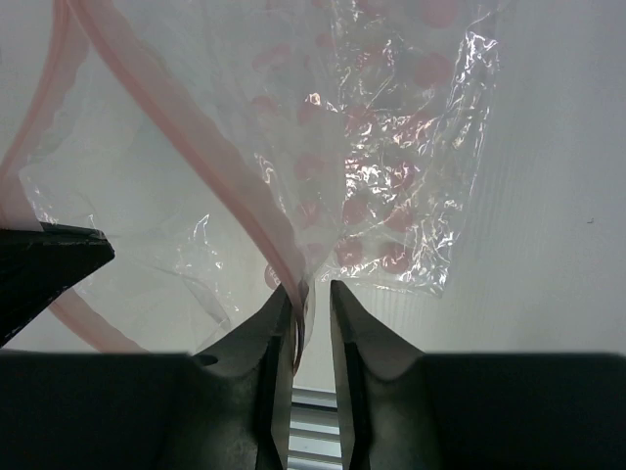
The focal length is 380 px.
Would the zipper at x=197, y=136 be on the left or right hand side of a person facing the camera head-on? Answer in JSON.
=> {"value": "right"}
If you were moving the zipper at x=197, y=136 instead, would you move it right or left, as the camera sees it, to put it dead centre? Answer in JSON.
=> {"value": "right"}
